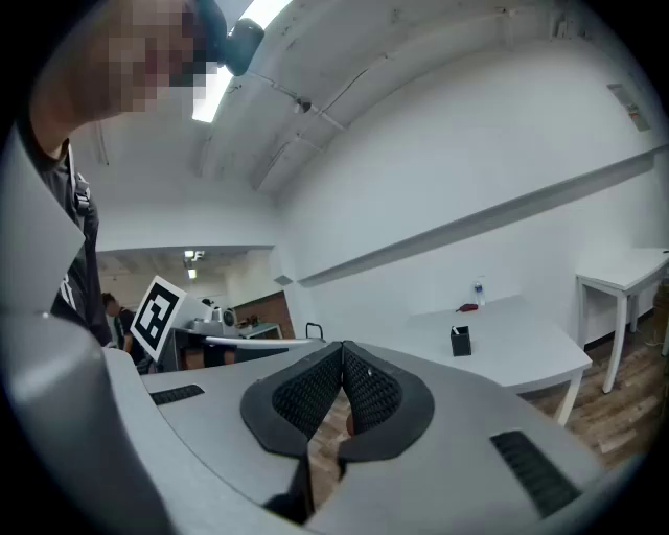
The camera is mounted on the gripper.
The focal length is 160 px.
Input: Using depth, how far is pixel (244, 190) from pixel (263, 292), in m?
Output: Around 1.900 m, point to point.
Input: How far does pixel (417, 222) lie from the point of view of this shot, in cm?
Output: It's about 106.9 cm away.
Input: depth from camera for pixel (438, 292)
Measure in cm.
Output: Close to 112.7 cm.
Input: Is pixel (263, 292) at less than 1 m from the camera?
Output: no
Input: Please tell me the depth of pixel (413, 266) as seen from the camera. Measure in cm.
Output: Roughly 123.7 cm.
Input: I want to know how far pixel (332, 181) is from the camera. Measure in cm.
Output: Estimated at 153.3 cm.
